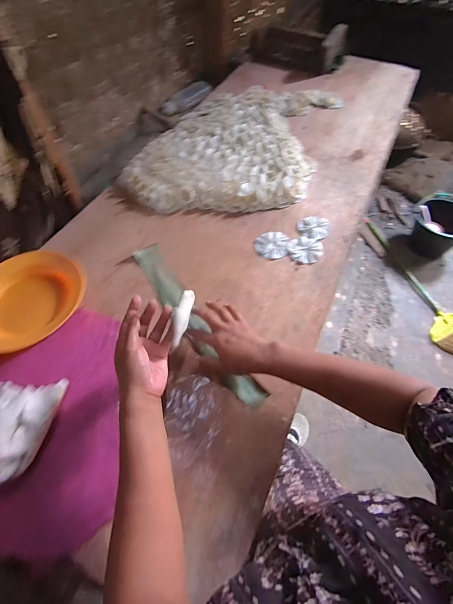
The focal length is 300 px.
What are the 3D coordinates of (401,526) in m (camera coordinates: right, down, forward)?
(0.152, 0.190, 0.276)

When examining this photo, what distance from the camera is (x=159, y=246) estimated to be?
686 millimetres

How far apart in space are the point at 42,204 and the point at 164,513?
2.104 feet

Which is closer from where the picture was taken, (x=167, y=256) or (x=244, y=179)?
(x=167, y=256)

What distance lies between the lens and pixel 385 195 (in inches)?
79.63

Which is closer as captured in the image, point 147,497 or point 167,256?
point 147,497

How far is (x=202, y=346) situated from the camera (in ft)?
1.867

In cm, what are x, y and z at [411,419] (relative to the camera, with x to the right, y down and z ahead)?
(22.0, 13.5, 36.5)

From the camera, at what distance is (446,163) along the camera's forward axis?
206.0 centimetres

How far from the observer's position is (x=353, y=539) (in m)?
0.274

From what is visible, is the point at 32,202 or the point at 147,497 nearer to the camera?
the point at 147,497

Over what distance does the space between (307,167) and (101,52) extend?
2.194 feet

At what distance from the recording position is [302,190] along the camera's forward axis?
0.756m

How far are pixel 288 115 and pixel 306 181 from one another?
1.172ft

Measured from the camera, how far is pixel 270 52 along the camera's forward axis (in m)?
1.081

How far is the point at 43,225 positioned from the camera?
2.252ft

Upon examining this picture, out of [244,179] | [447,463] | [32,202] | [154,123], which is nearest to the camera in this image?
[447,463]

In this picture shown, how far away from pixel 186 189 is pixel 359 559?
71.7 cm

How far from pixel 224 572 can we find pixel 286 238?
590 mm

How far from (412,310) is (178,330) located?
5.291ft

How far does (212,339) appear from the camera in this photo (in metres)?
0.511

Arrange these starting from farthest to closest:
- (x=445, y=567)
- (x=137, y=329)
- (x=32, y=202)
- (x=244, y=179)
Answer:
(x=244, y=179) > (x=32, y=202) > (x=137, y=329) > (x=445, y=567)

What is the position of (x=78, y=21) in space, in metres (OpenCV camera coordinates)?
(-0.375, -0.716, 0.686)
